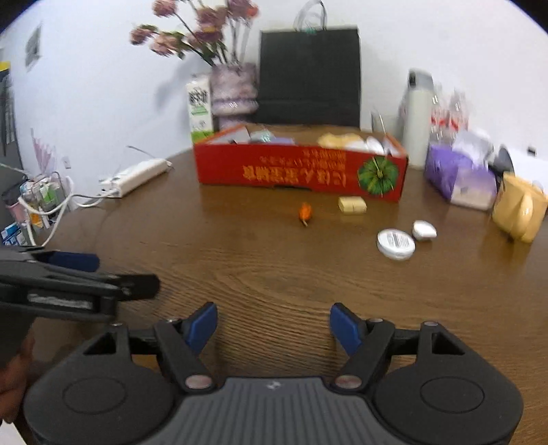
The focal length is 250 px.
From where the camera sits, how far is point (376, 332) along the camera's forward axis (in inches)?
3.25

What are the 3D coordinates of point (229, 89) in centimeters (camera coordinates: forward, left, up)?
(55.2, 11.6, 39.7)

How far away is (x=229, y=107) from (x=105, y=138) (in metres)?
0.784

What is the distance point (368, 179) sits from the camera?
12.86 inches

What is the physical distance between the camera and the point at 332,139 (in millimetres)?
476

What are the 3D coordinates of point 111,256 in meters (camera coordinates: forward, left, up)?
(0.244, 0.184, -0.012)

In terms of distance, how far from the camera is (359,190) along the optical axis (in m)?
0.340

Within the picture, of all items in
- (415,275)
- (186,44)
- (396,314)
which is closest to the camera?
(396,314)

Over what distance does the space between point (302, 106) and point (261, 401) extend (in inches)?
24.12

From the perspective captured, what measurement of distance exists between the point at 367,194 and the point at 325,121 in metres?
0.295

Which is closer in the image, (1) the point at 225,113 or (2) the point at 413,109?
(2) the point at 413,109

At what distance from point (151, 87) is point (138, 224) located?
75.8 cm

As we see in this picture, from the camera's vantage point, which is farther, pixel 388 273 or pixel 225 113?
pixel 225 113

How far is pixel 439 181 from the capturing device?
368 mm

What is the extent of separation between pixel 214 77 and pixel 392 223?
23.00 inches

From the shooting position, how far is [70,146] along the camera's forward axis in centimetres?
104.0

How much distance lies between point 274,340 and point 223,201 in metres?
0.236

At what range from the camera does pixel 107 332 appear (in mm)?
74

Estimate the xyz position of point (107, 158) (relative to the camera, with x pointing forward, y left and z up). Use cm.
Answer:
(98.5, 81.8, 42.4)

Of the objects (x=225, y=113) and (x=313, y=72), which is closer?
(x=313, y=72)

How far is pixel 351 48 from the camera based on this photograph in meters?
0.417

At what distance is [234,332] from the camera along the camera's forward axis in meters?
0.167

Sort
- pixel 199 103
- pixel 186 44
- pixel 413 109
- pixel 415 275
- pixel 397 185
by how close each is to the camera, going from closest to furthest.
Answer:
1. pixel 415 275
2. pixel 397 185
3. pixel 413 109
4. pixel 186 44
5. pixel 199 103
